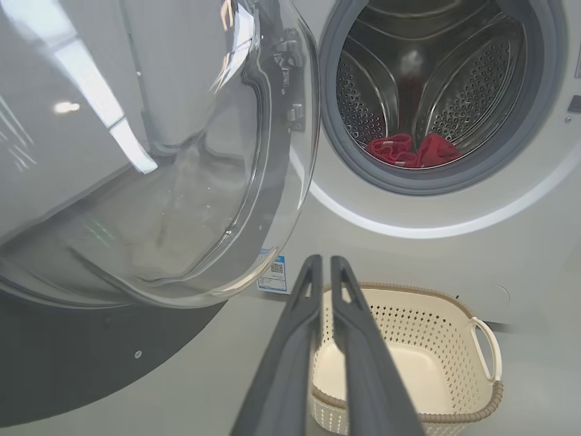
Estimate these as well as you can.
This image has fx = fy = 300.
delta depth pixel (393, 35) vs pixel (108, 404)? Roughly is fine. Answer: around 224 millimetres
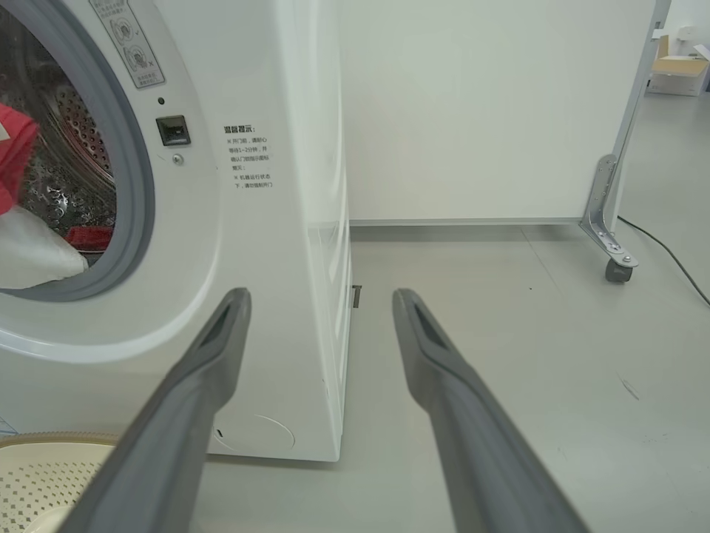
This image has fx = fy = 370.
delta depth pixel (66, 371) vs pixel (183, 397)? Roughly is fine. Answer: around 307 millimetres
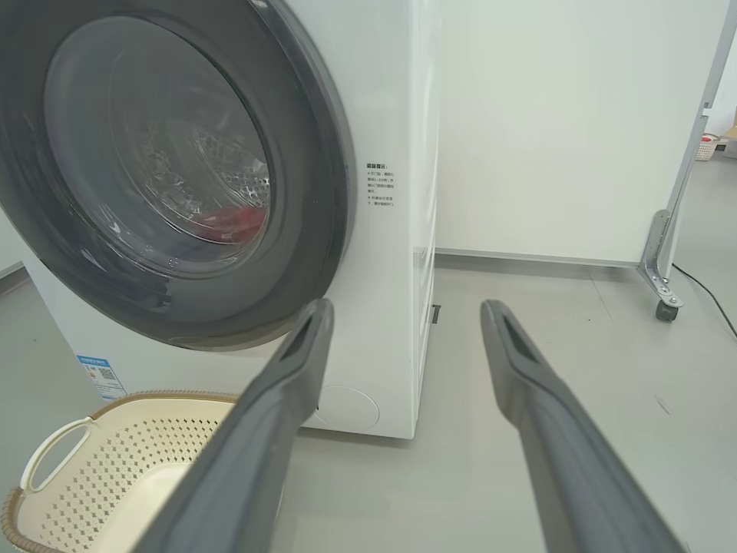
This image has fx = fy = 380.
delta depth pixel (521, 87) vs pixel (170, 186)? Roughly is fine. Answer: around 333 millimetres
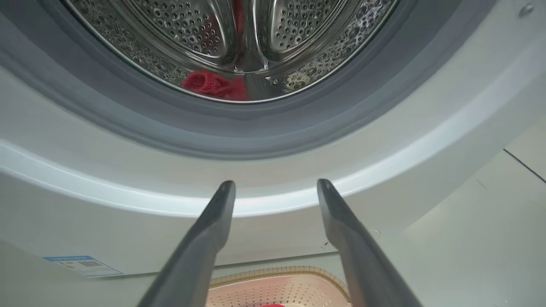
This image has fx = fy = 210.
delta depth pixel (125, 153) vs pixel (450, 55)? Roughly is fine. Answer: around 41 millimetres
